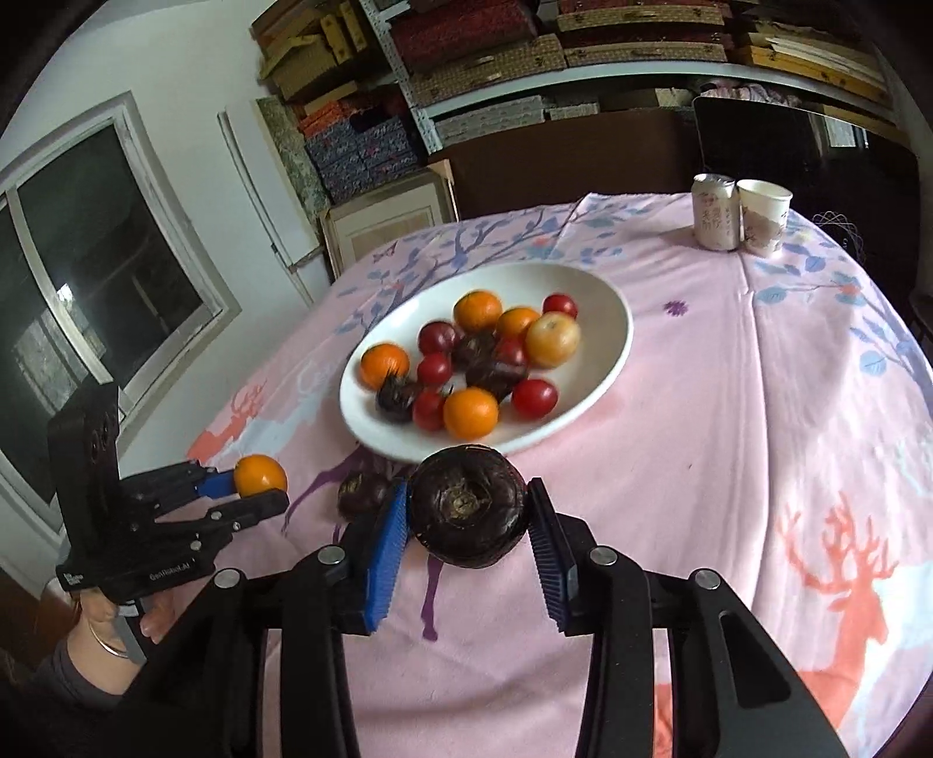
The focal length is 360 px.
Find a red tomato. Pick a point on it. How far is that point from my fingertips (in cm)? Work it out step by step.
Where the fingertips would meet: at (472, 496), depth ≈ 12.9 cm
Red tomato: at (532, 396), depth ≈ 23.2 cm
Forward = object depth - fingertip depth = 23.2 - 12.9 = 10.3 cm
Right of the fingertips ≈ 4.0 cm
Down from the fingertips ≈ -3.7 cm
Total distance = √(forward² + right² + down²) = √(10.3² + 4.0² + (-3.7)²) = 11.7 cm
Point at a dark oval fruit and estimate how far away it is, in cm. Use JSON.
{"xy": [467, 511], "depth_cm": 10.6}
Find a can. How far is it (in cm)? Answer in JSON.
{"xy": [717, 222], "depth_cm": 31.3}
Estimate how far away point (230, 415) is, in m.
0.417
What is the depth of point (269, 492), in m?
0.191
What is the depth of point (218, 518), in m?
0.160
